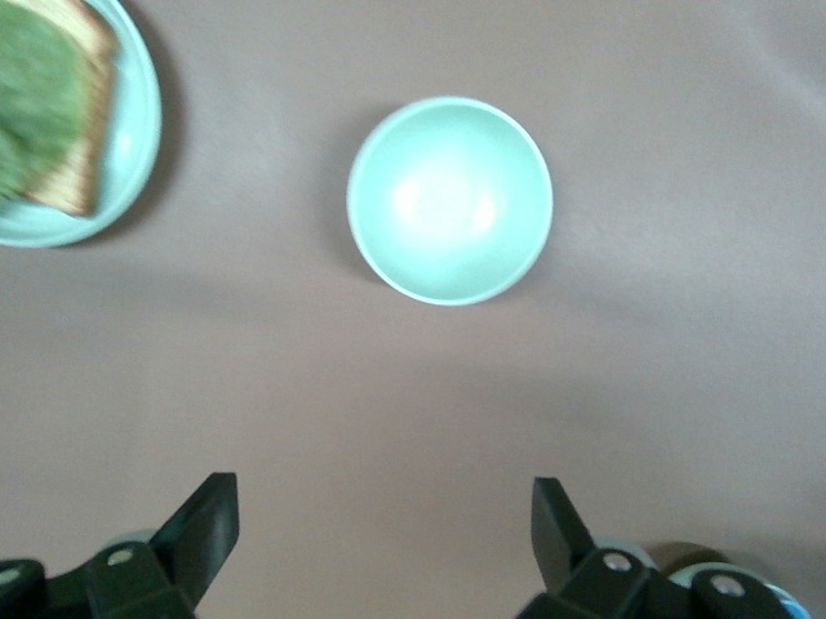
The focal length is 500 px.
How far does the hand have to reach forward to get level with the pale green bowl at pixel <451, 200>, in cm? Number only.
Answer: 22.4
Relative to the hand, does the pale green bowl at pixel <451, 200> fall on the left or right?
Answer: right
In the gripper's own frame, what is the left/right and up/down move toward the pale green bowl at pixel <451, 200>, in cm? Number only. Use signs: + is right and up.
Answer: (3.5, 12.9)
